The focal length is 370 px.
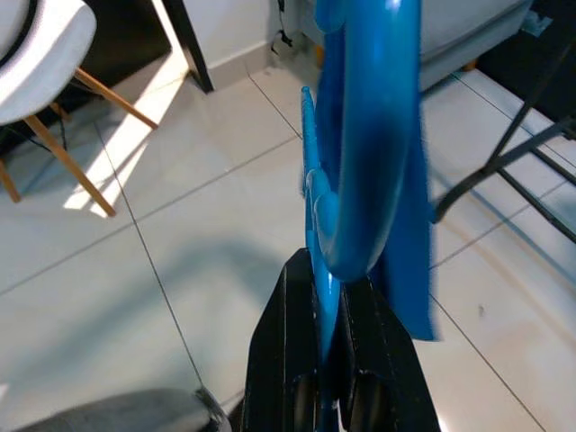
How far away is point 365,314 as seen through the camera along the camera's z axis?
0.073 meters

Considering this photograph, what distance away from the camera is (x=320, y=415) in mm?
69

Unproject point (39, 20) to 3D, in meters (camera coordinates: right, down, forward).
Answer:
(-0.597, -0.459, 0.874)

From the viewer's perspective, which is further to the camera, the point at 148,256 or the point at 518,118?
the point at 148,256

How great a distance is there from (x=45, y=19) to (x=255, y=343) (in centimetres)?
112.1

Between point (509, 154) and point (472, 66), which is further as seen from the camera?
point (472, 66)

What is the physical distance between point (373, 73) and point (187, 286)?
37.59 inches

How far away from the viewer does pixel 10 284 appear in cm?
102.4

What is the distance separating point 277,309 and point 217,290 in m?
0.899

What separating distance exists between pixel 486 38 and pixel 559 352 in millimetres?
783

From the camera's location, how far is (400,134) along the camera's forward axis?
0.230ft

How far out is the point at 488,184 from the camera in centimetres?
100.3

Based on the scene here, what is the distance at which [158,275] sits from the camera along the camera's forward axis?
3.221 feet

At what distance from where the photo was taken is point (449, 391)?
778 mm

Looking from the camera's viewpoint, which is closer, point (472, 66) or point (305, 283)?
point (305, 283)

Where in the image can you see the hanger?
(360, 135)

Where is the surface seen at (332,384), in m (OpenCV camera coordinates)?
(0.009, 0.034, 0.072)

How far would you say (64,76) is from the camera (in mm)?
832
